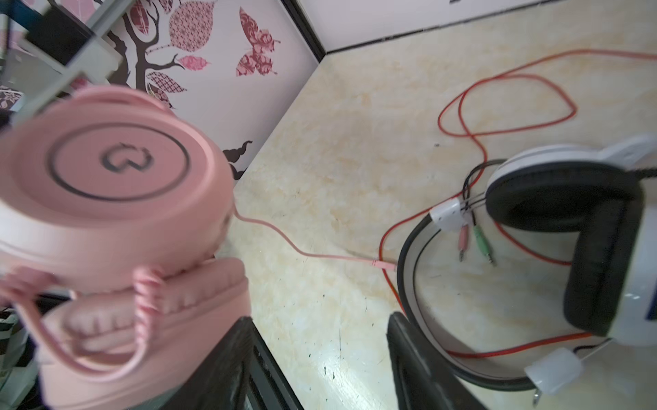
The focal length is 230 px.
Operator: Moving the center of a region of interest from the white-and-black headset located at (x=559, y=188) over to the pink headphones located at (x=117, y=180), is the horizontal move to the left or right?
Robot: Left
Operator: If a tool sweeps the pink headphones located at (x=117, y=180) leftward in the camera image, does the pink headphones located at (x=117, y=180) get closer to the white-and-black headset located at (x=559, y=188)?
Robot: No
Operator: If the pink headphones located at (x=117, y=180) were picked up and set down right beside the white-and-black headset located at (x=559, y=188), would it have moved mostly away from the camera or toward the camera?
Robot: Away from the camera
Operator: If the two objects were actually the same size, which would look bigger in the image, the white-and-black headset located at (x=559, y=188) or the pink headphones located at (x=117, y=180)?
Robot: The pink headphones
